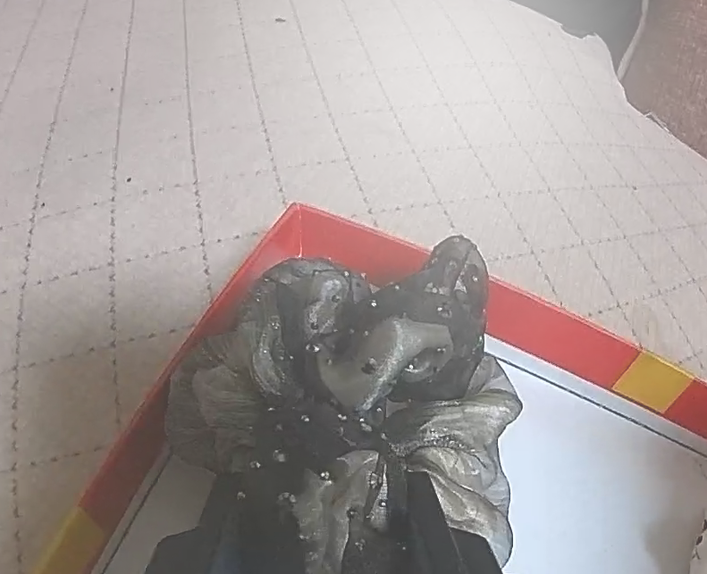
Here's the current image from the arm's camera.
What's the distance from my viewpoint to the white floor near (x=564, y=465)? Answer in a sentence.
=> The estimated depth of the white floor near (x=564, y=465) from the camera is 16 centimetres.
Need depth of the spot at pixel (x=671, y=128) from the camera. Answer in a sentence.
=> The depth at the spot at pixel (x=671, y=128) is 39 centimetres.
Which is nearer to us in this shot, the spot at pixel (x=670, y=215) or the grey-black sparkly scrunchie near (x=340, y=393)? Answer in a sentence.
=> The nearer to the camera, of the spot at pixel (x=670, y=215) and the grey-black sparkly scrunchie near (x=340, y=393), is the grey-black sparkly scrunchie near (x=340, y=393).
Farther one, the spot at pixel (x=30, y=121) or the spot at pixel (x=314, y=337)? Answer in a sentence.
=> Looking at the spot at pixel (x=30, y=121) and the spot at pixel (x=314, y=337), the one further back is the spot at pixel (x=30, y=121).
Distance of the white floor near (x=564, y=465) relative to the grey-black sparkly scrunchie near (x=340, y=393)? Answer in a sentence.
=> The estimated distance from the white floor near (x=564, y=465) to the grey-black sparkly scrunchie near (x=340, y=393) is 9 centimetres.
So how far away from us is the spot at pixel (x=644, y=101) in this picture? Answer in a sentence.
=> The depth at the spot at pixel (x=644, y=101) is 40 centimetres.
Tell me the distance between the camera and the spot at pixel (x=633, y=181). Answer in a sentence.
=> The spot at pixel (x=633, y=181) sits 30 centimetres from the camera.
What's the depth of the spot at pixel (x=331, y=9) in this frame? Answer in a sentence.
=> The range from the camera to the spot at pixel (x=331, y=9) is 34 centimetres.
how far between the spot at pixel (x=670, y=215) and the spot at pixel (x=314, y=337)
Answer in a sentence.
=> The straight-line distance between the spot at pixel (x=670, y=215) and the spot at pixel (x=314, y=337) is 26 centimetres.
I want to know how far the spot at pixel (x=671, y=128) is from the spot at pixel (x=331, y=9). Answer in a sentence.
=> A straight line from the spot at pixel (x=671, y=128) to the spot at pixel (x=331, y=9) would be 29 centimetres long.
